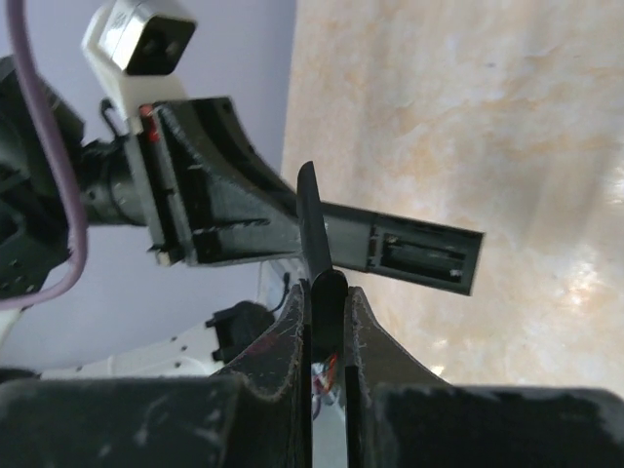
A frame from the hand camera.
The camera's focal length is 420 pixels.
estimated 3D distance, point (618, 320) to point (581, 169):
90 mm
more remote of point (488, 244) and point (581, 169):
point (488, 244)
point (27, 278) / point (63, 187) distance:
90 mm
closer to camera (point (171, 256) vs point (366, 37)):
point (171, 256)
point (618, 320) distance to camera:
224 mm
